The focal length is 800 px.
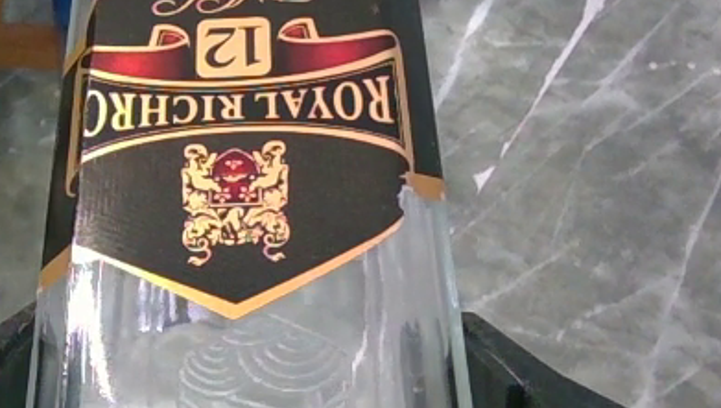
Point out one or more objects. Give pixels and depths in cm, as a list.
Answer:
- wine bottle [248,157]: 12.2 cm

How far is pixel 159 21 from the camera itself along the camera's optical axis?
13.3cm

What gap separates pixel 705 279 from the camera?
0.950 feet

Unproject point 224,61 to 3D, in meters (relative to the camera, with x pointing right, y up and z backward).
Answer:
(-0.022, 0.023, -0.130)

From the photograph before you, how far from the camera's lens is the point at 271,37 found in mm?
132

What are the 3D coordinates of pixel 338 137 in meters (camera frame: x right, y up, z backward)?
(-0.004, 0.010, -0.125)

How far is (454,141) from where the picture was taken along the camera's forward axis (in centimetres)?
32.7

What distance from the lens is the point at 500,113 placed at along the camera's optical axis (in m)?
0.33

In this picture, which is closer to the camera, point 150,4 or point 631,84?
point 150,4

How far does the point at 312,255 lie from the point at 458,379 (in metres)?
0.03

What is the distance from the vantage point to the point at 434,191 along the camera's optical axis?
0.13 metres

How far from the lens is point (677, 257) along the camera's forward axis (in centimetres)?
29.4

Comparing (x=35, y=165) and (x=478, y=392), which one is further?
(x=35, y=165)

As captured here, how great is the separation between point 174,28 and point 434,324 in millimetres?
64

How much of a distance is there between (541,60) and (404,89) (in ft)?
0.69

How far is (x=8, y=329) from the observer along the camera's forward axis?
0.12 meters

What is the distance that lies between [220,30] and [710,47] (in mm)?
238

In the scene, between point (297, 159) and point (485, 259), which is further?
point (485, 259)
